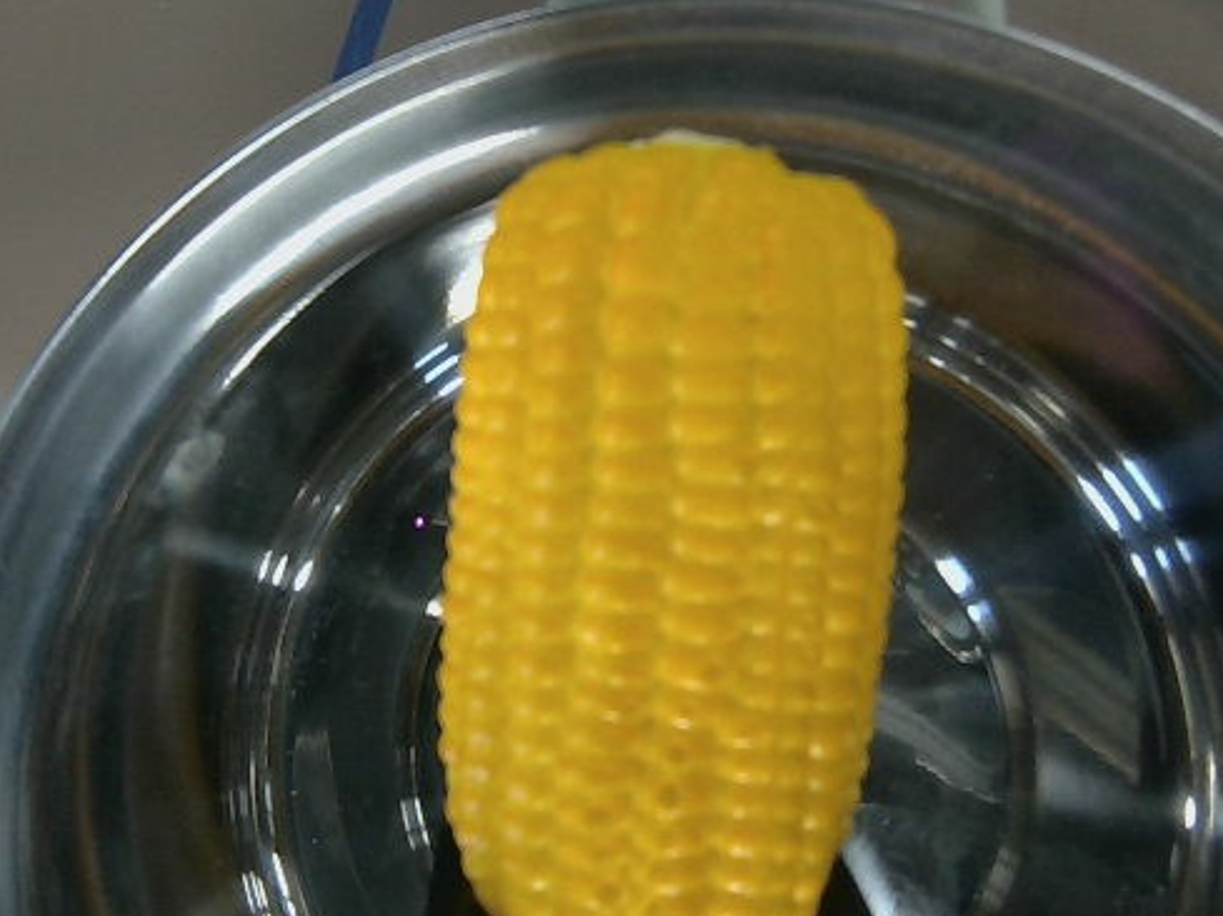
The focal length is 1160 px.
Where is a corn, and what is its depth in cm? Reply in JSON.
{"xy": [674, 506], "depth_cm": 12.9}
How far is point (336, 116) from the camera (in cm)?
17.8
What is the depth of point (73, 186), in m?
0.339
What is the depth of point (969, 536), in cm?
23.2
